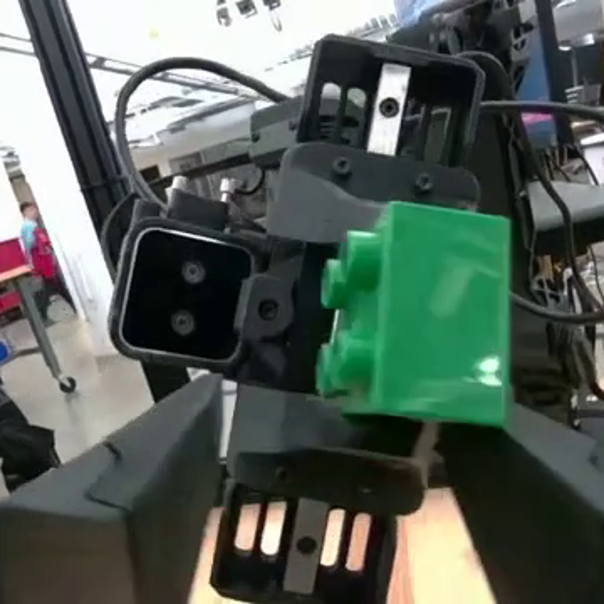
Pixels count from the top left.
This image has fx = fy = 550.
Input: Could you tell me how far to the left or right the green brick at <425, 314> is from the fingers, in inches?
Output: right 0.5
